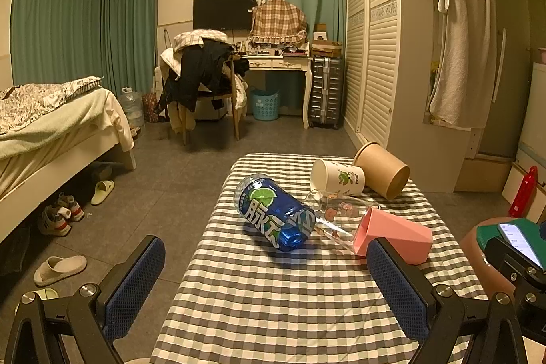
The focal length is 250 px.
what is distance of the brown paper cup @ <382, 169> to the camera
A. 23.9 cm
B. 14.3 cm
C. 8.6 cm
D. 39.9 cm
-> D. 39.9 cm
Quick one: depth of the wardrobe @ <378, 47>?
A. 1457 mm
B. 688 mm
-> A. 1457 mm
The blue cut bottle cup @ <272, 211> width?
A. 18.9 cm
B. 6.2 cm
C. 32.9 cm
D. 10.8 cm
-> B. 6.2 cm
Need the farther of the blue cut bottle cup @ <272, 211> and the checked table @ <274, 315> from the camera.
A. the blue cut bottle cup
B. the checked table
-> A. the blue cut bottle cup
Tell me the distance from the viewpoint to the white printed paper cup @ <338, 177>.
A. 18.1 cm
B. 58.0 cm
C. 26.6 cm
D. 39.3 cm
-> D. 39.3 cm
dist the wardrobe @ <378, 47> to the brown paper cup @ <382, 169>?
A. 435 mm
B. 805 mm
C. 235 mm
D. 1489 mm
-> D. 1489 mm
